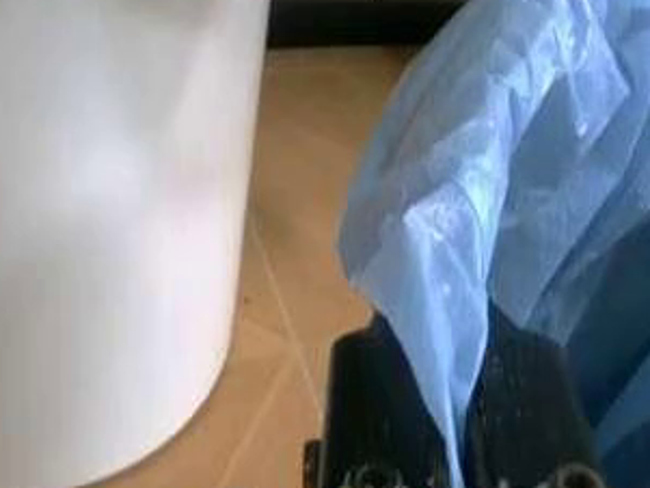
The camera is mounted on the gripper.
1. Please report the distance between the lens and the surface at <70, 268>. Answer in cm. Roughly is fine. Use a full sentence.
The surface at <70, 268> appears at a camera distance of 46 centimeters.
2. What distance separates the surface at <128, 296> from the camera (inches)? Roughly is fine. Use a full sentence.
The distance between the lens and the surface at <128, 296> is 20 inches.
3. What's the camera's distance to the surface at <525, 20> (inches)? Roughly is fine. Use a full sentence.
The surface at <525, 20> appears at a camera distance of 5 inches.
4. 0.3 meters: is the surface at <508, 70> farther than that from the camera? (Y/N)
N.
